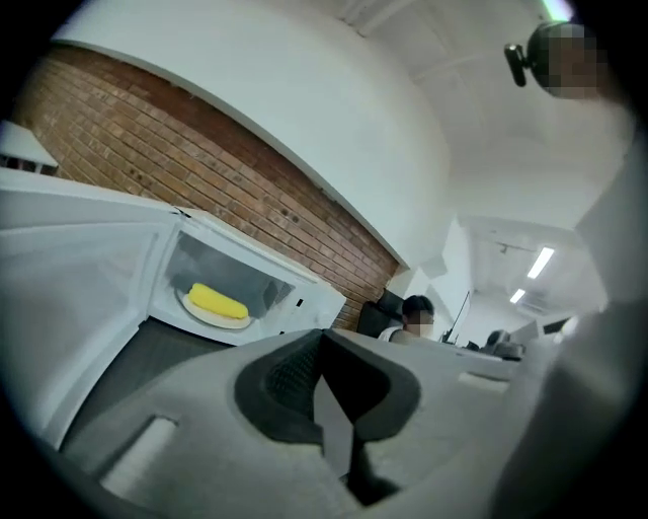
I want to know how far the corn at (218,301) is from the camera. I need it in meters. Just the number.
0.325
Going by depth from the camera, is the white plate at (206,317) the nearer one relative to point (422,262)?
yes
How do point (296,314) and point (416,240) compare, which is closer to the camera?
point (296,314)
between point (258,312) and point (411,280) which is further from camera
point (411,280)
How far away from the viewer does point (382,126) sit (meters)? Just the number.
0.775
